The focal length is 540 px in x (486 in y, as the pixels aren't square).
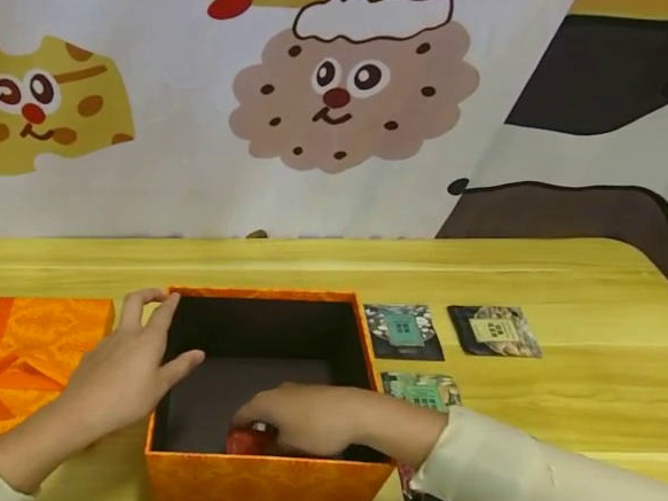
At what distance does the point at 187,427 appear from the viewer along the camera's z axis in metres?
0.55

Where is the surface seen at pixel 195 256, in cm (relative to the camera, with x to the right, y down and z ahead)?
(-19.4, 1.0, 74.3)

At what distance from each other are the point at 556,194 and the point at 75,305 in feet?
2.18

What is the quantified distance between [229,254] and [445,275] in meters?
0.30

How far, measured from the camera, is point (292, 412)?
42.2 cm

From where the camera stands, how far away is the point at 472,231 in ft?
2.82

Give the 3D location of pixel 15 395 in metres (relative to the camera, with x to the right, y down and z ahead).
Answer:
(-0.315, 0.163, 0.482)

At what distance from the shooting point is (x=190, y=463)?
39.5 cm

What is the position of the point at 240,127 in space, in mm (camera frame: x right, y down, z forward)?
(-106, -157, 613)

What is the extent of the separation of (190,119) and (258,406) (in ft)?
1.16

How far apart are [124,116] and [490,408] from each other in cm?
53.9

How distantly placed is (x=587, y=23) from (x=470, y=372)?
417mm

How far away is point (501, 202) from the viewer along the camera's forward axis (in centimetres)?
82.4

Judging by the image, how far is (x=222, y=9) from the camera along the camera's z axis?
0.50 metres

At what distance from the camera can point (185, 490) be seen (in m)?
0.43

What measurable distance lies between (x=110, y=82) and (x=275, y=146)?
0.21 metres

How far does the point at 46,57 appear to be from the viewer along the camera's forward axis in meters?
0.50

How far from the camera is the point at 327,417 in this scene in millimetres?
403
